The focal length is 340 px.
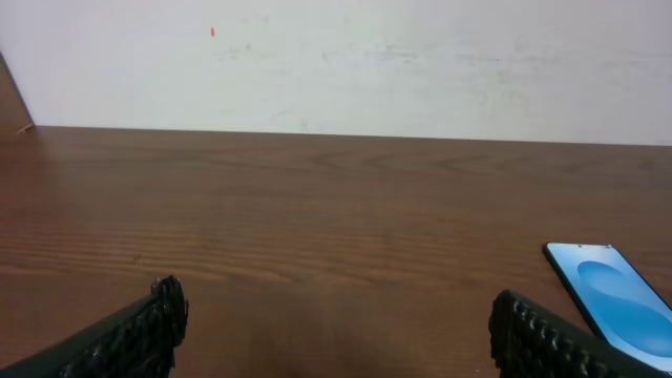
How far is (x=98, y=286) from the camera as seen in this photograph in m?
0.31

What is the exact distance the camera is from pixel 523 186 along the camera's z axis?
48.1cm

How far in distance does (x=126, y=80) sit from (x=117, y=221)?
30.6 cm

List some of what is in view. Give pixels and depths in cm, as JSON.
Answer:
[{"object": "pale wall", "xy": [336, 63], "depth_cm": 55.4}, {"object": "phone", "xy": [614, 299], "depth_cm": 30.0}]

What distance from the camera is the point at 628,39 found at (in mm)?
527

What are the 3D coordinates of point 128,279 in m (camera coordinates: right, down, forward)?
(-0.196, 0.084, 0.317)

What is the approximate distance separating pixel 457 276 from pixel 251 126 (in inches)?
17.23

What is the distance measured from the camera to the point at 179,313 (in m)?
0.10

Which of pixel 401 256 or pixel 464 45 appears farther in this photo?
pixel 464 45

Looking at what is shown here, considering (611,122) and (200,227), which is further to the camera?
(611,122)

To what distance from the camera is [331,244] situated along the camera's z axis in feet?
1.21

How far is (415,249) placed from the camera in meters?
0.36

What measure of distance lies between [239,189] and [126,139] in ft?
0.91

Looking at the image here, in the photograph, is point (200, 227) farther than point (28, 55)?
No

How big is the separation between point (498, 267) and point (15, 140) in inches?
29.94

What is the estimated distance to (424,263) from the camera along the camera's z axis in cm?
34.6

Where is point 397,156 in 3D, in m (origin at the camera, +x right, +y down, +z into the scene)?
(0.095, -0.052, 0.548)

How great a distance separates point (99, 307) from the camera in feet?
0.95
